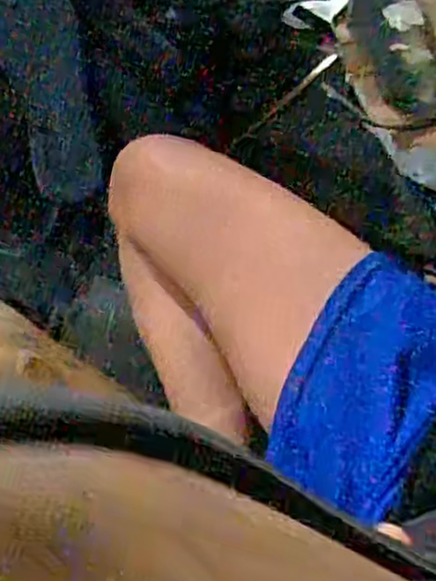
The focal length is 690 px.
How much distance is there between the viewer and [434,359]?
0.503m

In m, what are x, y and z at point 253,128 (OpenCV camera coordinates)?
(0.037, -0.166, 0.700)

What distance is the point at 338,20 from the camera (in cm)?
65.7

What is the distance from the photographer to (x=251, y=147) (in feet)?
2.320

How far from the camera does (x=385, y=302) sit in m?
0.514

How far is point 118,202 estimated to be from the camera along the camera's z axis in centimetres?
59.6

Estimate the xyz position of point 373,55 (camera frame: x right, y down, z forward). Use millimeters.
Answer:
(152, -230, 665)

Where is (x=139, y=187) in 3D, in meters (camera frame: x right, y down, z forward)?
(-0.068, -0.089, 0.593)

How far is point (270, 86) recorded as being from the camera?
2.228ft

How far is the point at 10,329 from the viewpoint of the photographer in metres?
0.608

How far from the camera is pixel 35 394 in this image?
0.584 meters

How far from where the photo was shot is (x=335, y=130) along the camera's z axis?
27.46 inches
